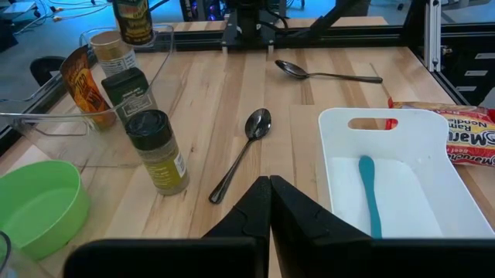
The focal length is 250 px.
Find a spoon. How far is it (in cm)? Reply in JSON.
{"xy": [258, 123], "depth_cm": 37.9}
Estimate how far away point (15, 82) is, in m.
2.34
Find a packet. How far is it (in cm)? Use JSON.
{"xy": [472, 119], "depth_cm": 31.3}
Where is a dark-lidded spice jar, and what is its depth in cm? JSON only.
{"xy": [148, 127], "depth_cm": 25.3}
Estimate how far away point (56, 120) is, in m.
0.28
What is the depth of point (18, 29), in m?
3.28
